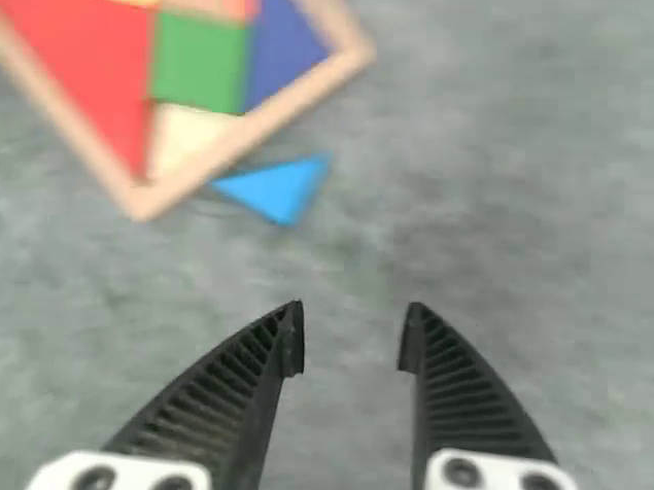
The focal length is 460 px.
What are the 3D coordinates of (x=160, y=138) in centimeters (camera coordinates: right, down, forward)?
(-6.8, -4.4, 19.3)

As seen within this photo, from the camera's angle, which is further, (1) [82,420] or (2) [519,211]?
(2) [519,211]

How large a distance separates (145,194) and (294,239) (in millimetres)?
63

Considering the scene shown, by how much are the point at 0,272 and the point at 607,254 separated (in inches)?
10.70

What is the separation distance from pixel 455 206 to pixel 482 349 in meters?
0.069

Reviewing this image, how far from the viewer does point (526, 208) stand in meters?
0.221

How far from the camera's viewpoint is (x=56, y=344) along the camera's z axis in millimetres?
192

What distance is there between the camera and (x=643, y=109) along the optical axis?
0.230 metres

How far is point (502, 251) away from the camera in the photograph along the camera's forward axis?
8.64 inches

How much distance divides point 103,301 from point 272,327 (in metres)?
0.107

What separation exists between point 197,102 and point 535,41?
0.525ft

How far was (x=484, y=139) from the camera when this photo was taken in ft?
0.712

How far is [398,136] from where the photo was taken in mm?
211

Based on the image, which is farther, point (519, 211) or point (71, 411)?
point (519, 211)

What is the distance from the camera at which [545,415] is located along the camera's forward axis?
0.225m

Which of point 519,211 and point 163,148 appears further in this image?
point 519,211

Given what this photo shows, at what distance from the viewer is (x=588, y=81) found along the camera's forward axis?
0.226m

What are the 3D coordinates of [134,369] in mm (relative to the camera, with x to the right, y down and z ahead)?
(-80, 52, 197)

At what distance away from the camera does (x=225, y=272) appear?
200 mm

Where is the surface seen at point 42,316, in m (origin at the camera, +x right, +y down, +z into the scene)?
(-0.115, 0.029, 0.191)
